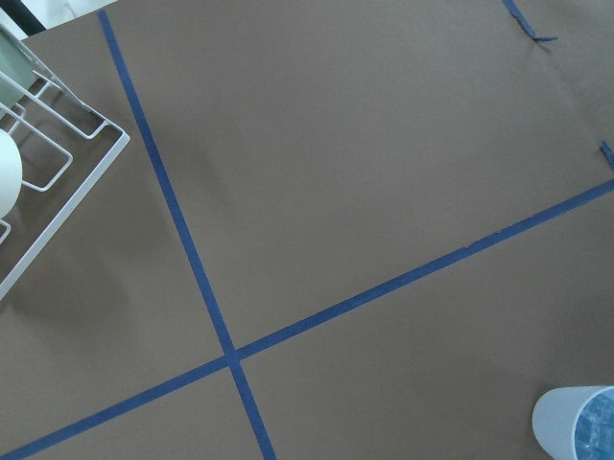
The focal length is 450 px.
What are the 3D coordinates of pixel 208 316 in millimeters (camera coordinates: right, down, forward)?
(-89, 76, 404)

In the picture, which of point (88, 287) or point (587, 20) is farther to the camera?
point (587, 20)

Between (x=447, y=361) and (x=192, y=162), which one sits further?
(x=192, y=162)

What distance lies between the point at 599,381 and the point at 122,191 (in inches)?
18.30

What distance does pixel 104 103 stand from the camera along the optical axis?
0.456 metres

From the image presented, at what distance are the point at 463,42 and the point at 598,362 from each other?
33.0 cm

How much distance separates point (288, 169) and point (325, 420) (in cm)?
23.1

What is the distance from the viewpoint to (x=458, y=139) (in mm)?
435

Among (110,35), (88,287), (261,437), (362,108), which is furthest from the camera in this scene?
(110,35)

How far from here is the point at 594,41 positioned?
0.454 meters

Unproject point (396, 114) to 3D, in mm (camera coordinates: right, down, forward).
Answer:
(89, -117, 443)

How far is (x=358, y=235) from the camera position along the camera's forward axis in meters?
0.416

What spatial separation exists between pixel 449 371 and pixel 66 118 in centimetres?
44.3

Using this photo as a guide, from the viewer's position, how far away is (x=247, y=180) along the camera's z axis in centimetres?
43.2

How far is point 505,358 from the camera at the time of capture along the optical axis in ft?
1.269

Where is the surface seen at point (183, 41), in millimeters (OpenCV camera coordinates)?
(-131, -202, 470)

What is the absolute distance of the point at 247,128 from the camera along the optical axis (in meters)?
0.445

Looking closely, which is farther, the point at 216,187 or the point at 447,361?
the point at 216,187

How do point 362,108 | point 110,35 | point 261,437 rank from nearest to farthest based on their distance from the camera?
1. point 261,437
2. point 362,108
3. point 110,35

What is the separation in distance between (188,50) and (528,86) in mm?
349

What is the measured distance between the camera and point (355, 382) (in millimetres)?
387

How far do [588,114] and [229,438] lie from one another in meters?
0.453

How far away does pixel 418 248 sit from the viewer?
0.411 meters
